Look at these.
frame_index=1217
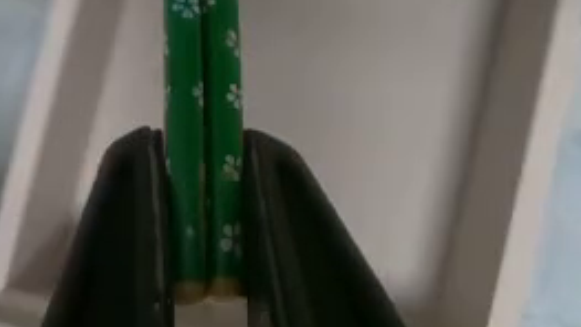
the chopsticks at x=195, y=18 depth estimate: 13.1cm
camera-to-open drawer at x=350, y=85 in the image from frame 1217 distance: 66.3cm
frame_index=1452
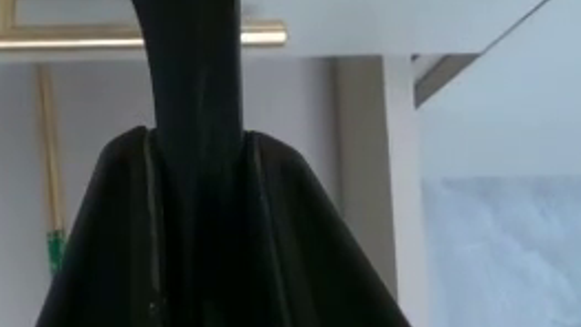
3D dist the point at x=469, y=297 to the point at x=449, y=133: 34.5cm
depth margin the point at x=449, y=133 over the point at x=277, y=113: 12.1cm
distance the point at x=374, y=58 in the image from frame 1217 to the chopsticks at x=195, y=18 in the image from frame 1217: 54.7cm
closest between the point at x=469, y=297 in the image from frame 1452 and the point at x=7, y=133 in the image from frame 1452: the point at x=7, y=133 in the image from frame 1452
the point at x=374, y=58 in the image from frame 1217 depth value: 66.7cm
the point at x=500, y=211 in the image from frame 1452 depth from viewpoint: 102.6cm
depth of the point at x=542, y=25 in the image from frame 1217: 54.8cm
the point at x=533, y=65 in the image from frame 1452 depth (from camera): 53.3cm
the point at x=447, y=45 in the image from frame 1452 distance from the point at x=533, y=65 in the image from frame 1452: 9.7cm
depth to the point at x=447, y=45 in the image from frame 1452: 46.5cm
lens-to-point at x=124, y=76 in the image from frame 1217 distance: 64.4cm
